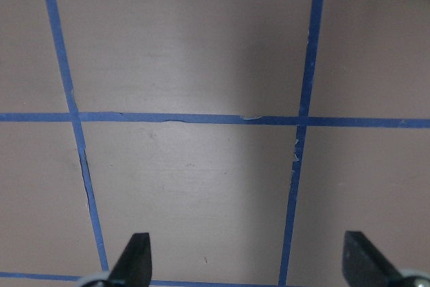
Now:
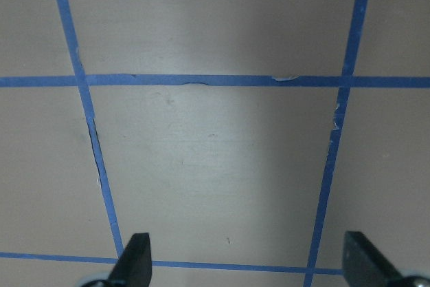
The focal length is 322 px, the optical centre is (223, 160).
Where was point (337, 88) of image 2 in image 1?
[295, 126]
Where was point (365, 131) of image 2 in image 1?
[321, 162]
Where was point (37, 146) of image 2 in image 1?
[32, 173]
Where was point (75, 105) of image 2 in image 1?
[69, 138]
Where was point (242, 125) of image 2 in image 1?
[216, 157]
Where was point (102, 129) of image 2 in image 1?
[91, 158]
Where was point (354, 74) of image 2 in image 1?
[309, 115]
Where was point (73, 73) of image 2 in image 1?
[67, 111]
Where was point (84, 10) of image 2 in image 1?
[80, 59]
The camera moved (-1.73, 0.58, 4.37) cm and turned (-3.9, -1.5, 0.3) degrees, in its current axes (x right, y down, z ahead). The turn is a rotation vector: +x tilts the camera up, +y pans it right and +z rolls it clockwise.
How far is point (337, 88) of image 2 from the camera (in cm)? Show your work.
In image 1: (295, 126)
Lens distortion: small
Corrected for the turn = (295, 126) rotated by (3.9, 1.5, -0.3) degrees = (304, 103)
Shift in x = 304 - 337 = -33 px
Pixels from centre = 304 - 223 = 81 px
Depth = (focal length · move right - pixels from centre · move ahead) / shift = (322 · (-1.73) - 81 · 4.37) / (-33) = (-557.06 - 353.97) / (-33) = -911.03 / (-33) = 27.6 cm
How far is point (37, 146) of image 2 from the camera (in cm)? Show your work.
In image 1: (32, 173)
Lens distortion: small
Corrected for the turn = (32, 173) rotated by (3.9, 1.5, -0.3) degrees = (43, 152)
Shift in x = 43 - 37 = 6 px, too small to triangulate
Depth ≈ 33.6 cm
